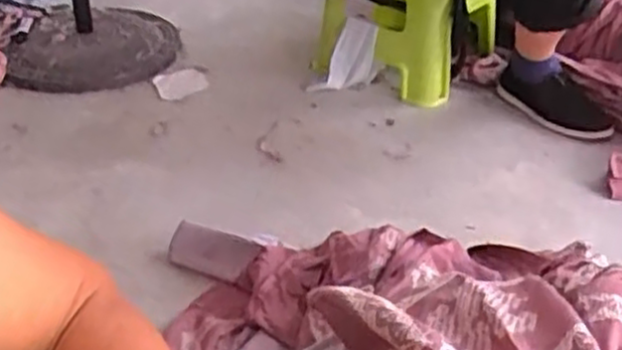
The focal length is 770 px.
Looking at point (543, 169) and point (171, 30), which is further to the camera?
point (171, 30)

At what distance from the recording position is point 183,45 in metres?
1.682

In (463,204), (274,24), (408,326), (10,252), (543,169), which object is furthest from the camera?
(274,24)

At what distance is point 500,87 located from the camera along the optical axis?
1549 millimetres

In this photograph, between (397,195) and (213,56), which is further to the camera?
(213,56)

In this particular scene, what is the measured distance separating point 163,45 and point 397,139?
0.581 m

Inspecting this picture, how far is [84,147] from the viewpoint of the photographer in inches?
53.82

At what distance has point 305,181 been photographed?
1285 mm

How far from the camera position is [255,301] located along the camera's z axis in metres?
0.984

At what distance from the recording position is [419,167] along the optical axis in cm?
129.7

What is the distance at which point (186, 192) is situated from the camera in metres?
1.271

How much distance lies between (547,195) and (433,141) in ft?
0.743

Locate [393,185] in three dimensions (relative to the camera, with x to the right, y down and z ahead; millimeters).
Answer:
(137, 17, 1261)

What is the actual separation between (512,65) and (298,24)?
53.2 centimetres

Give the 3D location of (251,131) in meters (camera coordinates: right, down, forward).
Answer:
(-0.108, -0.079, 1.404)

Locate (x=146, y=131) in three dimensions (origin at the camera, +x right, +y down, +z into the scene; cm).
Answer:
(-29.7, -7.8, 138.7)

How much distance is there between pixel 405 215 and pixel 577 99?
0.489m

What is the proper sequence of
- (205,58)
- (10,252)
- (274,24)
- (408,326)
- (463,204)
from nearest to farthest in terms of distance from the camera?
(10,252) < (408,326) < (463,204) < (205,58) < (274,24)

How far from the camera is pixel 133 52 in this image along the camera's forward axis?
5.233 feet

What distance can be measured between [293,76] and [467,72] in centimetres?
35.6

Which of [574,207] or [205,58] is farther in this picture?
[205,58]

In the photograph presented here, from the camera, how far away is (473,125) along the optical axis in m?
1.463

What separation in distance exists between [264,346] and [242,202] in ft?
1.123
